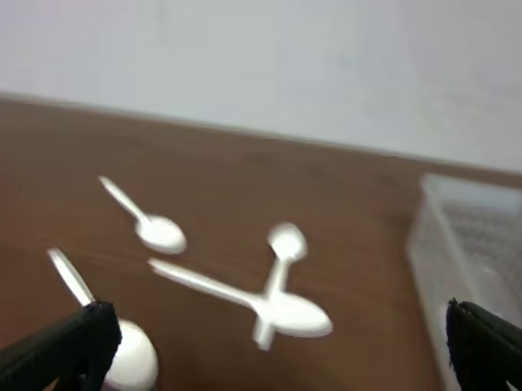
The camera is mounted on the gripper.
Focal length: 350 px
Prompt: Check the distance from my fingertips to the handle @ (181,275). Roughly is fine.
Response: 10 in

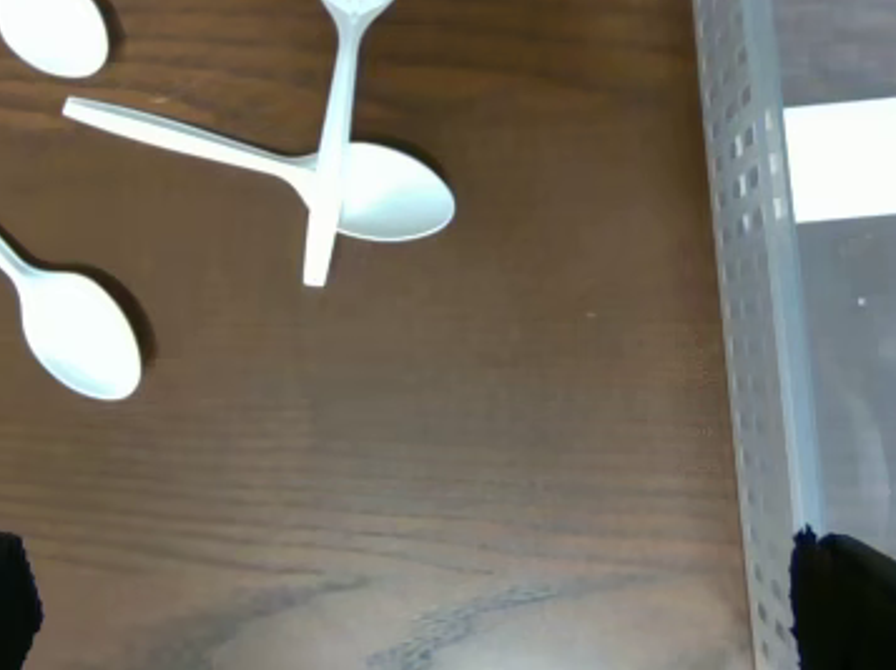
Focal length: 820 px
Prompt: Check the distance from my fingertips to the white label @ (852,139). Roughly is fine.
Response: 12 in

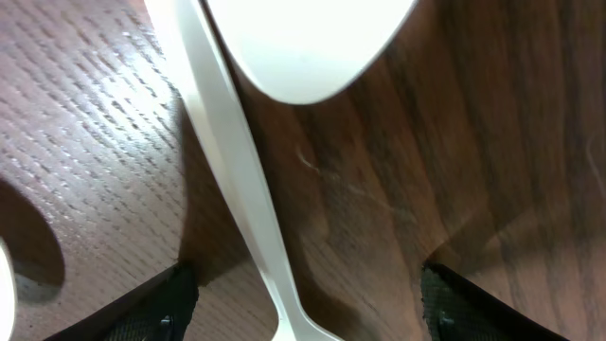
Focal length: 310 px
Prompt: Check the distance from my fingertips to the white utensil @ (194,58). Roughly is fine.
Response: 3 in

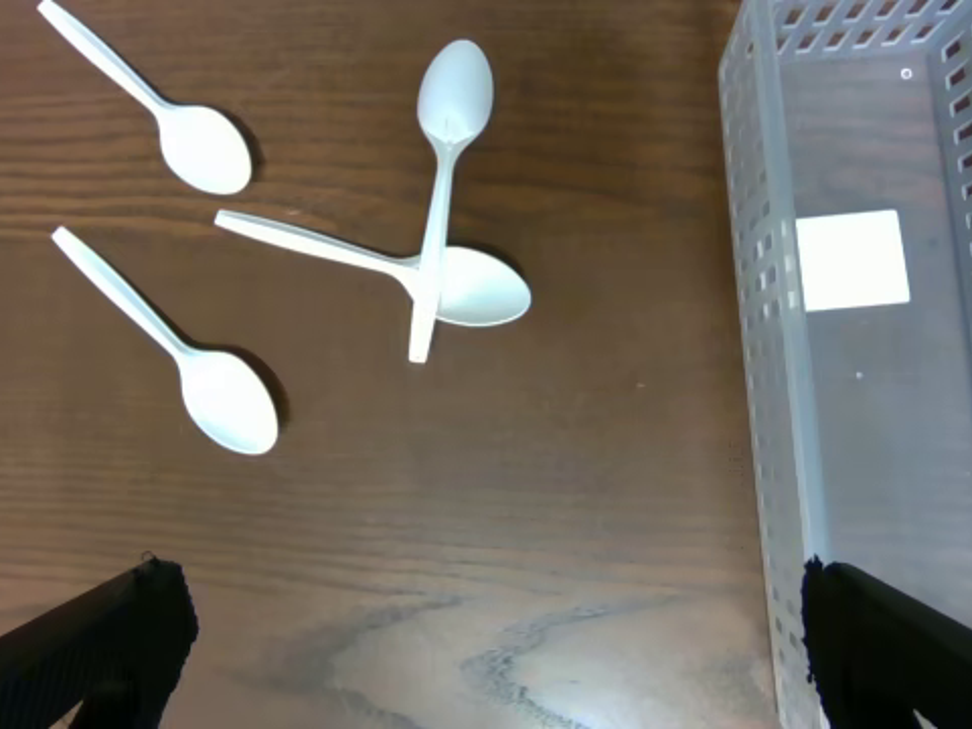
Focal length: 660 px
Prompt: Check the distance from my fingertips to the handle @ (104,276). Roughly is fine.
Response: 13 in

